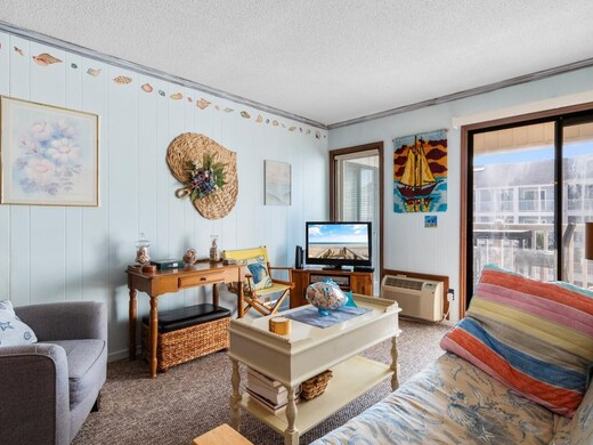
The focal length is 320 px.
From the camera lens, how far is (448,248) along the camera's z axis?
11.4 ft

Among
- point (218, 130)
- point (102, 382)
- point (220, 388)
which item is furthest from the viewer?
point (218, 130)

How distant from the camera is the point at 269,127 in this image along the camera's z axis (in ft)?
12.8

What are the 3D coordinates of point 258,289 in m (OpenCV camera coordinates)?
(-0.39, 0.69, 3.38)

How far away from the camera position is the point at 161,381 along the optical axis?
238 centimetres

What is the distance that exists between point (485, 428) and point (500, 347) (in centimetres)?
38

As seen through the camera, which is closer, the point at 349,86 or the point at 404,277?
the point at 349,86

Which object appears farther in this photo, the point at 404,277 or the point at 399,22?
the point at 404,277

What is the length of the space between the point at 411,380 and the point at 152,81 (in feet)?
10.0

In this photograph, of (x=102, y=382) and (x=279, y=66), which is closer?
(x=102, y=382)

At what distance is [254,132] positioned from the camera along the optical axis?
3.75 meters

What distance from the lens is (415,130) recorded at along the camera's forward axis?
374 cm

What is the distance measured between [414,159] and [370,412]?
3.16 metres

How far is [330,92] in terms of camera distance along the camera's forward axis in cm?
338

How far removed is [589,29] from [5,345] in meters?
4.01

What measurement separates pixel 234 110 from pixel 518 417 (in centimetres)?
338

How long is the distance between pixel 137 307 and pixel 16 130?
5.21ft

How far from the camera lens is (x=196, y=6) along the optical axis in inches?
78.7

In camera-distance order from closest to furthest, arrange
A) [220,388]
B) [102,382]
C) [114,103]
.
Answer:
[102,382] → [220,388] → [114,103]

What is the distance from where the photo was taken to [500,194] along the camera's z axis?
3.28 meters

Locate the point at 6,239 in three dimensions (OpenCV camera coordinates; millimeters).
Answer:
(-1982, 111, 2263)

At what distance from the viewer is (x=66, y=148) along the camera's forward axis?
2.49 metres

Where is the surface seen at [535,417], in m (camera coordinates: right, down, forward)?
(0.84, 0.68, 1.14)
